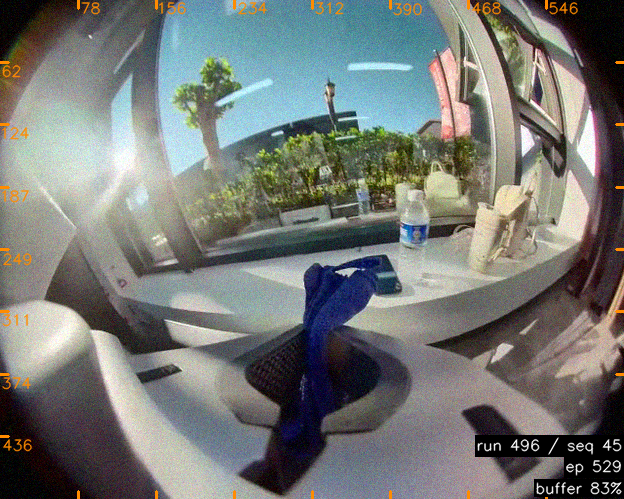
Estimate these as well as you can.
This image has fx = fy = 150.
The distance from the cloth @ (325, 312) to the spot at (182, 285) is 813 millimeters.
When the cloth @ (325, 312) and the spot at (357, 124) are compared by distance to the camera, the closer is the cloth @ (325, 312).
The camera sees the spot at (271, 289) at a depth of 451 millimeters.
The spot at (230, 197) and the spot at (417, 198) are 713 millimeters apart.
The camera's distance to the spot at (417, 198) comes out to 267 millimeters.
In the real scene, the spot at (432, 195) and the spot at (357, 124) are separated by 486 millimeters, point to point.
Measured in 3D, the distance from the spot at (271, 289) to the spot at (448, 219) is 794 millimeters.
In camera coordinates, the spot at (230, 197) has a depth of 604 millimeters.
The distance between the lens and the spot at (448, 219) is 528 millimeters.
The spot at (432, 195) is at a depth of 596 millimeters.
